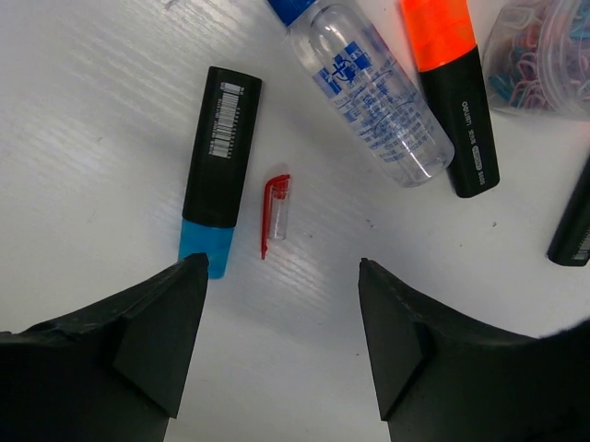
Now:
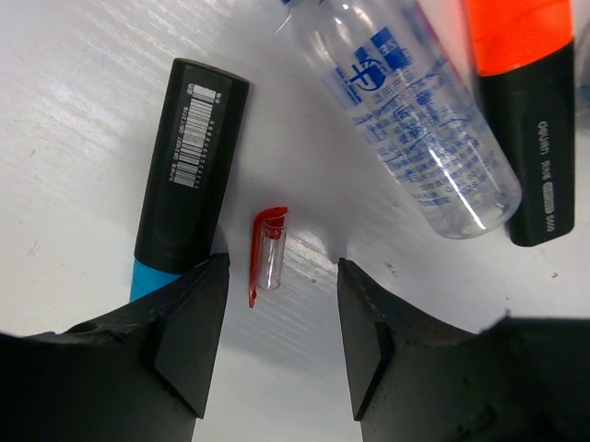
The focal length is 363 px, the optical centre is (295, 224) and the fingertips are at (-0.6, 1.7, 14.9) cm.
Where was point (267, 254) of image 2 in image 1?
[275, 212]
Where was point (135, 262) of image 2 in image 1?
[184, 221]
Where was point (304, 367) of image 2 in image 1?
[306, 313]
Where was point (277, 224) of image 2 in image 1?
[283, 186]
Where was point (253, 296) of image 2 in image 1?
[264, 249]
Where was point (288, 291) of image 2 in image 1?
[291, 243]
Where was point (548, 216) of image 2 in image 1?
[479, 172]
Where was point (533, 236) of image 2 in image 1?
[470, 189]
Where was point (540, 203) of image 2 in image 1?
[472, 162]
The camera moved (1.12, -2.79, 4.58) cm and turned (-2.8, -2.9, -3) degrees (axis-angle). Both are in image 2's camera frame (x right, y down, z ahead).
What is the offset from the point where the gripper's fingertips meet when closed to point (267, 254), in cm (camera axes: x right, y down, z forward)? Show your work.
Same point in image 1: (275, 212)
Lens distortion: small
Without the rotation = (275, 212) rotated by (2.8, 2.9, 3) degrees = (294, 194)
Disparity in y = 194 - 254 = -60 px
Pixels from centre = 194 - 224 = -30 px
Depth = (focal length * move down - pixels from centre * move ahead) / disparity = (363 * (-2.79) - (-30) * 4.58) / (-60) = (-1012.77 - (-137.4)) / (-60) = -875.37 / (-60) = 14.6 cm
Right of the camera = (x - centre x) * depth / focal length = (267 - 295) * 14.6 / 363 = -1.1 cm
Down from the camera = (y - centre y) * depth / focal length = (254 - 224) * 14.6 / 363 = 1.2 cm
From the fingertips = (right, down, depth) - fingertips = (-1.1, 1.2, 14.6) - (-0.6, 1.7, 14.9) = (-0.5, -0.5, -0.3) cm
Is that point where the fingertips would close? yes
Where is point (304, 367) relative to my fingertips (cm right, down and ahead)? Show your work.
Same point in image 1: (306, 313)
Lens distortion: small
Without the rotation = (306, 313) rotated by (2.8, 2.9, 3) degrees = (320, 296)
Disparity in y = 296 - 367 = -71 px
Pixels from centre = 296 - 224 = 72 px
Depth = (focal length * move down - pixels from centre * move ahead) / disparity = (363 * (-2.79) - 72 * 4.58) / (-71) = (-1012.77 - 329.76) / (-71) = -1342.53 / (-71) = 18.9 cm
Right of the camera = (x - centre x) * depth / focal length = (304 - 295) * 18.9 / 363 = 0.5 cm
Down from the camera = (y - centre y) * depth / focal length = (367 - 224) * 18.9 / 363 = 7.4 cm
From the fingertips = (right, down, depth) - fingertips = (0.5, 7.4, 18.9) - (-0.6, 1.7, 14.9) = (1.1, 5.7, 4.0) cm
Is that point where the fingertips would close? no
